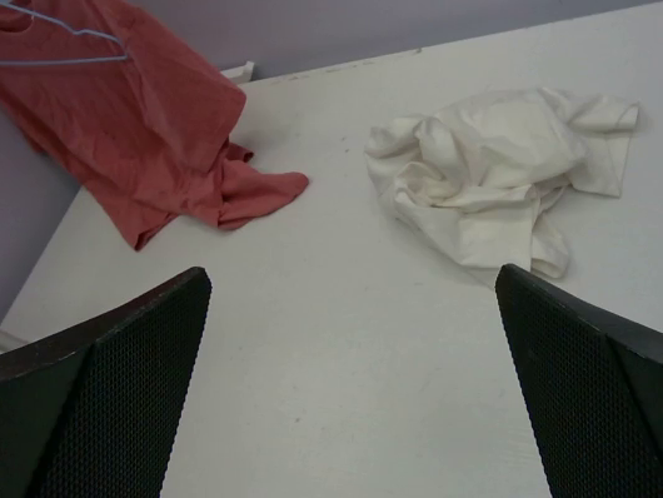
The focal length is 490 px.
Measure the sideways offset of the cloth at (x=470, y=173) from the jaws.
=> That's 12.4 centimetres right.
how much further does the gripper need to advance to be level with the cloth at (x=470, y=173)
=> Estimated 29.0 centimetres.
